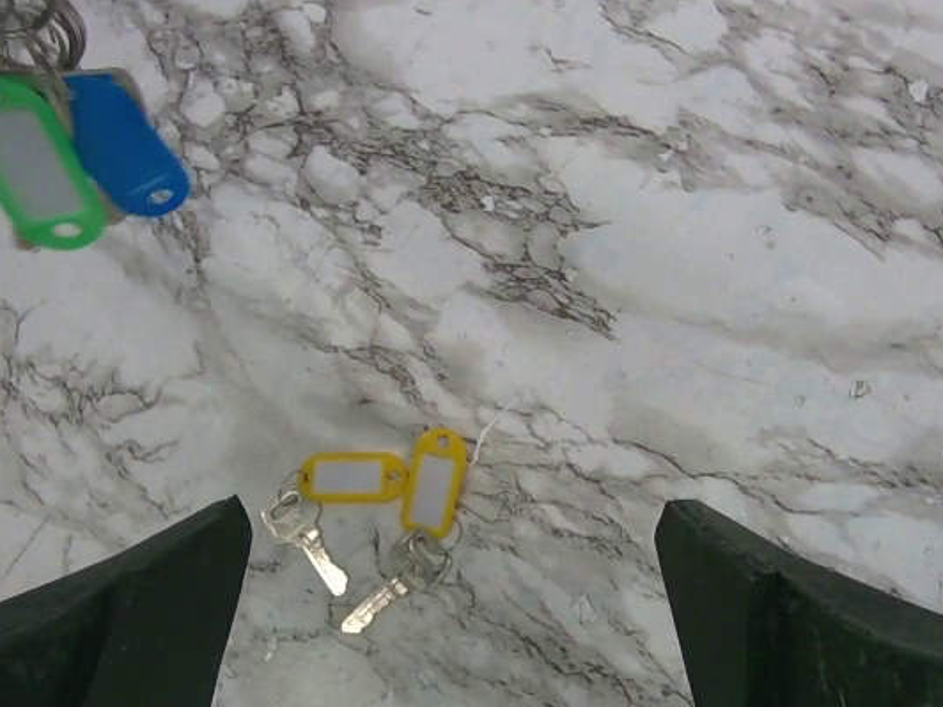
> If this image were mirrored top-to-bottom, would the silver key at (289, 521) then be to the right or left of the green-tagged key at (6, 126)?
right
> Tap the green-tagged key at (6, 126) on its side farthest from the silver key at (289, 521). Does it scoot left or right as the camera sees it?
right
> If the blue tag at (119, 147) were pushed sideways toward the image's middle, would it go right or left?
right
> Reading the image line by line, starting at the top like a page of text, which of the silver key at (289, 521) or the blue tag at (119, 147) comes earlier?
the blue tag
